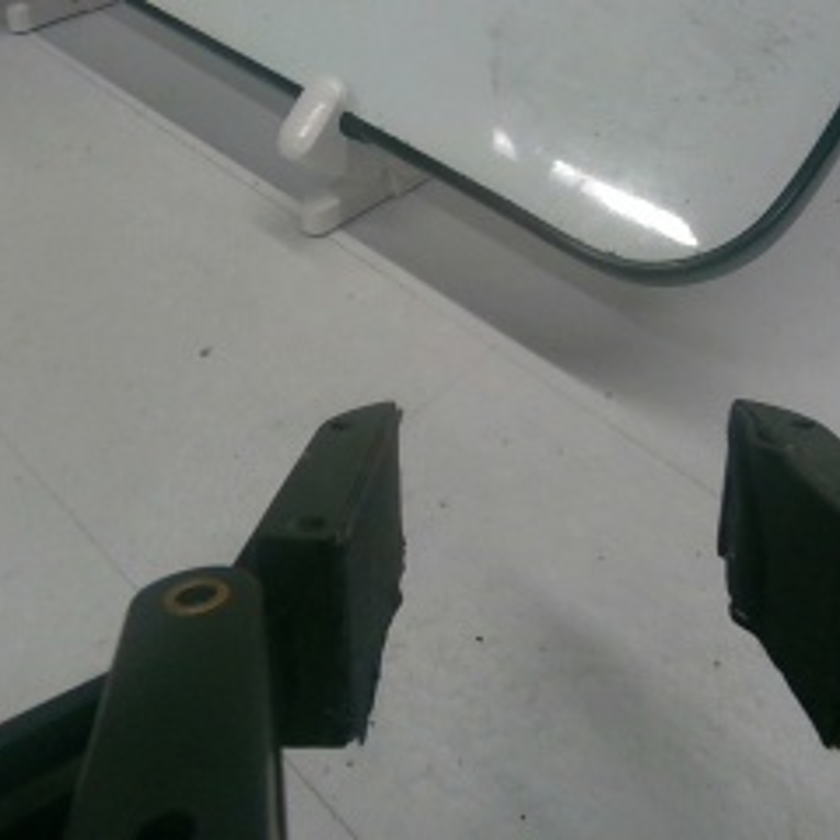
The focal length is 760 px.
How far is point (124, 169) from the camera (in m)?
0.226
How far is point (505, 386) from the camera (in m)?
0.177
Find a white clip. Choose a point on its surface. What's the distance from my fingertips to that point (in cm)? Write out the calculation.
Where the fingertips would meet: pixel (555, 463), depth ≈ 11.2 cm
White clip: pixel (369, 173), depth ≈ 20.6 cm
Ahead = object depth − fingertip depth = 20.6 − 11.2 = 9.4 cm
Right of the fingertips ≈ -4.3 cm
Down from the fingertips ≈ -7.3 cm
Total distance = √(ahead² + right² + down²) = √(9.4² + (-4.3)² + (-7.3)²) = 12.7 cm
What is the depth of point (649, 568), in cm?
14.9
